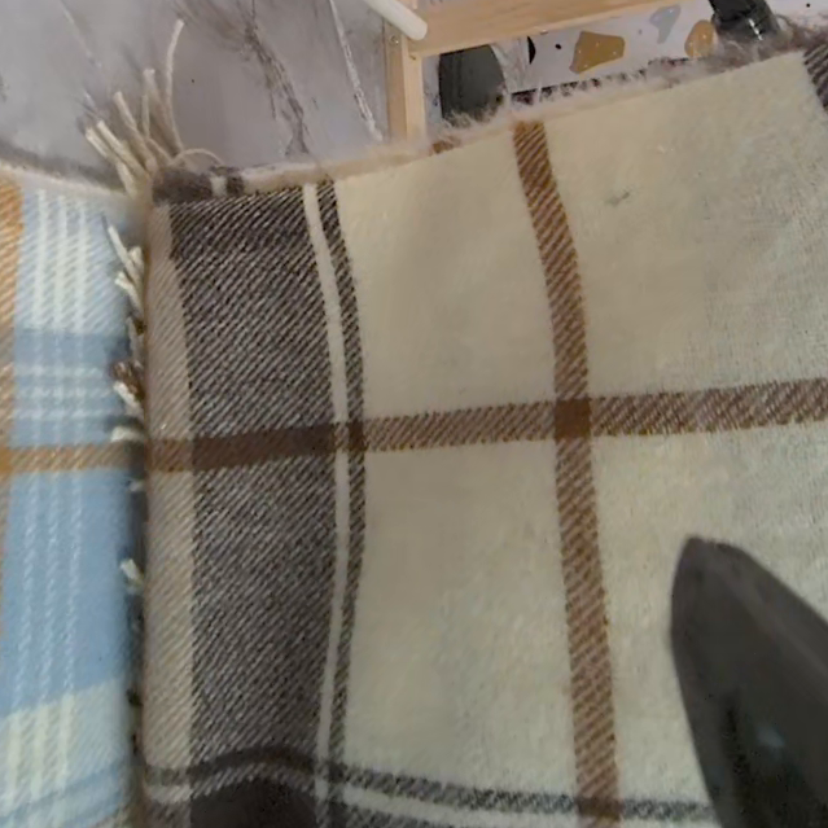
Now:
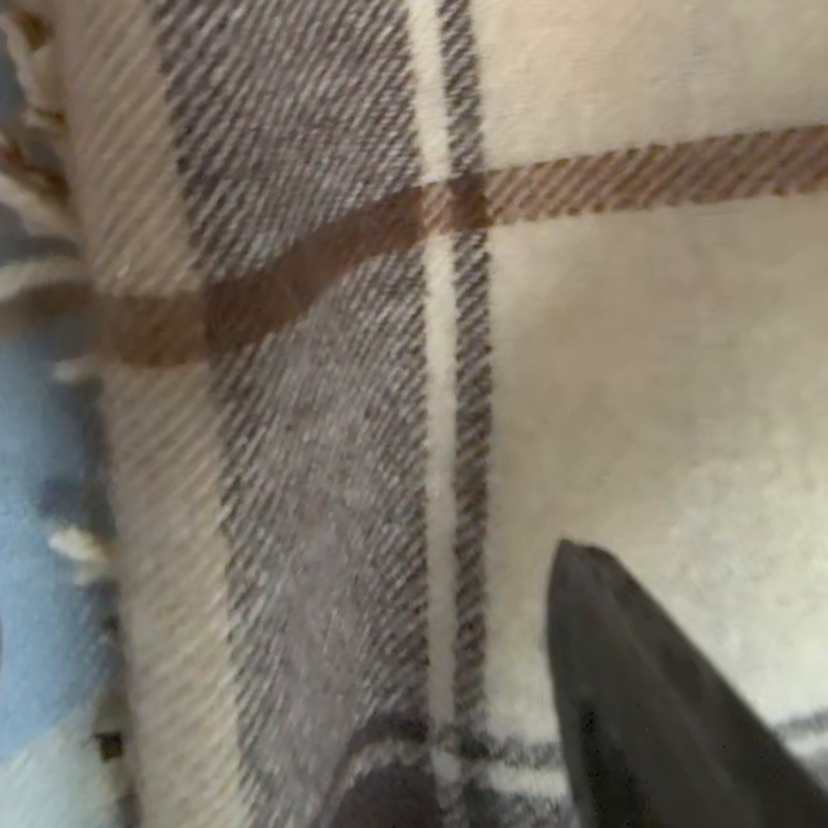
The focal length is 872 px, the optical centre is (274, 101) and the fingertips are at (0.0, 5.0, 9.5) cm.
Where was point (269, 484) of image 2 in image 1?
[219, 544]
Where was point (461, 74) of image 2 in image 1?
[353, 366]
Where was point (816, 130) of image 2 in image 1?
[499, 408]
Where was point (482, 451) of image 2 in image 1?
[356, 586]
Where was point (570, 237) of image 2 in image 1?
[400, 462]
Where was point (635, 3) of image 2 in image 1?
[426, 335]
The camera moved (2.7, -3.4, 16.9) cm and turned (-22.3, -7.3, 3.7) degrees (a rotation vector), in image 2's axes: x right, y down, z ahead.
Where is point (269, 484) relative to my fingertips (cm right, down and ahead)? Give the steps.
Match in image 1: (219, 544)
Lens distortion: small, but non-square pixels can throw off triangulation
Estimated depth ≈ 11.7 cm
Right of the camera ≈ -0.1 cm
Down from the camera ≈ 4.8 cm
From the fingertips = (right, down, depth) − fingertips = (-0.1, 4.8, 11.7) − (0.0, 5.0, 9.5) = (-0.1, -0.2, 2.2) cm
Between the fingers? no
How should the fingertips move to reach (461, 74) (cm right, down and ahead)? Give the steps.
Match in image 1: (353, 366)
Lens distortion: small, but non-square pixels can throw off triangulation
Estimated depth ≈ 12.3 cm
Right of the camera = (x − centre x) × depth ÷ focal length = (461 − 274) × 12.3 ÷ 872 = 2.6 cm
Down from the camera = (y − centre y) × depth ÷ focal length = (74 − 101) × 12.3 ÷ 872 = -0.4 cm
From the fingertips = (right, down, depth) − fingertips = (2.6, -0.4, 12.3) − (0.0, 5.0, 9.5) = (2.6, -5.4, 2.8) cm
Between the fingers? no
